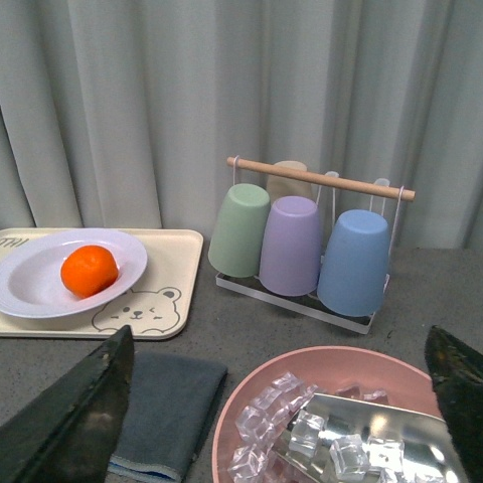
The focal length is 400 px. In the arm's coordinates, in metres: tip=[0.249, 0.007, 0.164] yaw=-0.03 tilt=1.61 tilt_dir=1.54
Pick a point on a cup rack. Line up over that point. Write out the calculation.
Cup rack: pixel (309, 306)
Spot straight below the gripper: below the picture
Error right in the picture ≈ 0.077 m
Error up in the picture ≈ 0.358 m
Picture right, in the arm's axes = (cos(yaw), sin(yaw)) = (cos(-0.03), sin(-0.03)) = (1.000, -0.030)
Picture up, in the arm's axes = (-sin(yaw), cos(yaw)) = (0.030, 1.000)
Move = error right × picture right + error up × picture up = 0.077 × (1.000, -0.030) + 0.358 × (0.030, 1.000) = (0.088, 0.356) m
Target = tip + move = (0.249, 0.007) + (0.088, 0.356) = (0.337, 0.363) m
Distance to move = √(0.088² + 0.356²) = 0.367 m
Lined up before moving (within 0.02 m)? 0.367 ≥ 0.02, so no
